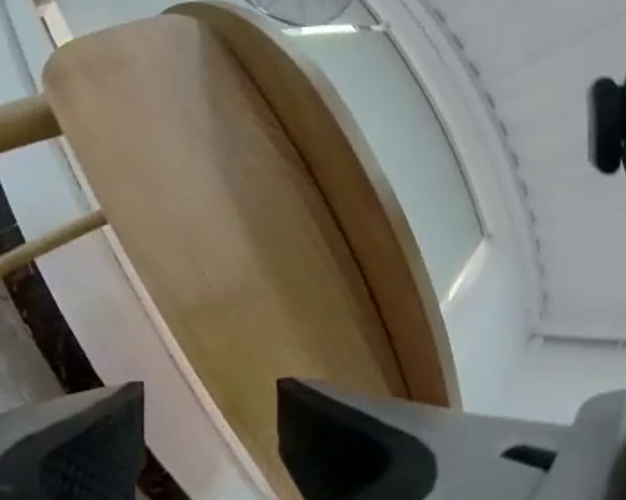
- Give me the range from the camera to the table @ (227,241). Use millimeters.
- approximately 131 millimeters
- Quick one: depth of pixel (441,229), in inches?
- approximately 70.1 inches
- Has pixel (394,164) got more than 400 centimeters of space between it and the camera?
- no
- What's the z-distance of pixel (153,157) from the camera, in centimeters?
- approximately 11.4 centimeters
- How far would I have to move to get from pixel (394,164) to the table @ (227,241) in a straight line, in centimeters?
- approximately 157.8 centimeters
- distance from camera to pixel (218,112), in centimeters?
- approximately 13.7 centimeters
